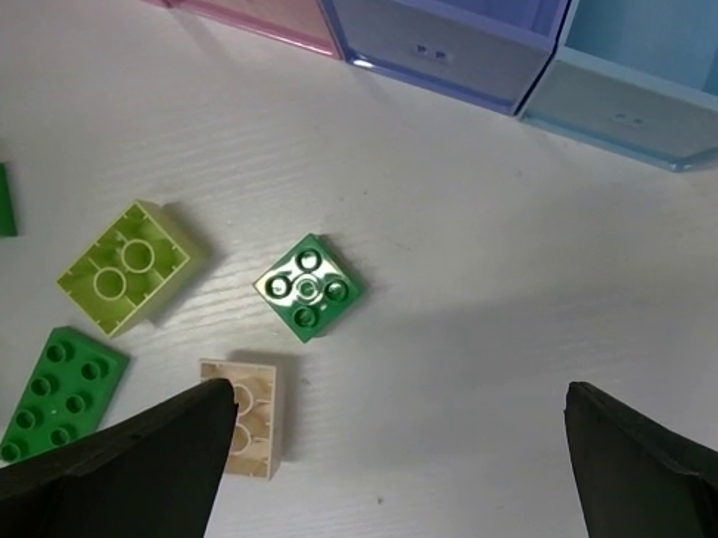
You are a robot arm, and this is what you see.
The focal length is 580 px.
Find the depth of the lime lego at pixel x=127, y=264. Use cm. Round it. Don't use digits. twenty-two centimetres
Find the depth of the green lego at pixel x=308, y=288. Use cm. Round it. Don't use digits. twenty-three centimetres
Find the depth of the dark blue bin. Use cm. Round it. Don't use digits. nineteen centimetres
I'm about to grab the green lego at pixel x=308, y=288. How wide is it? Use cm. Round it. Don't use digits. three centimetres
